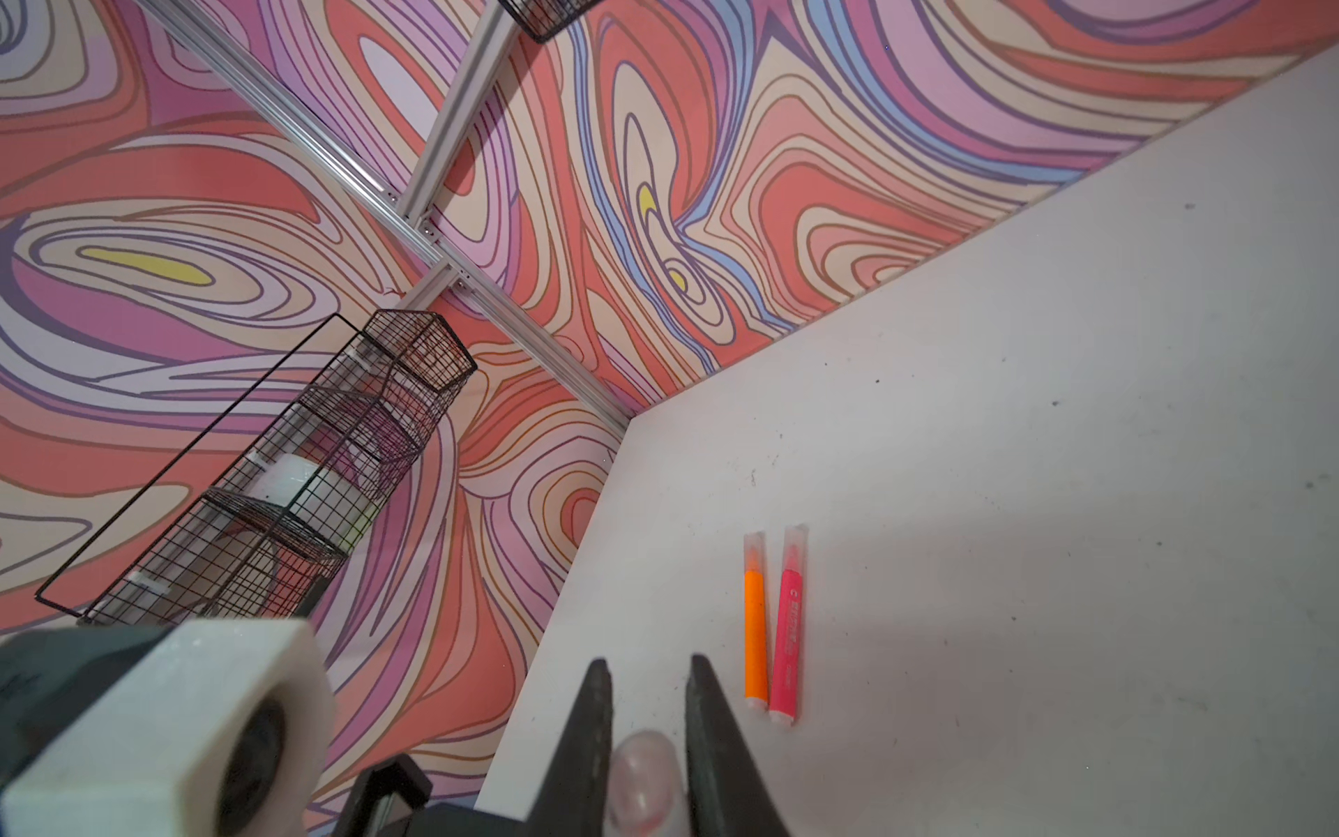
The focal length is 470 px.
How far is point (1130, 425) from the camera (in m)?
0.263
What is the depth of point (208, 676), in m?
0.081
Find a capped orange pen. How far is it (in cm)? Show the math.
Position in the image: (755, 631)
Edge pixels: (755, 533), (757, 700)
Apparent size = √((757 - 755)² + (700 - 533)²) = 167 px
True size ≈ 12.8 cm
Depth = focal length × true size / apparent size = 470 × 12.8 / 167 = 36.0 cm
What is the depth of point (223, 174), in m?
0.593
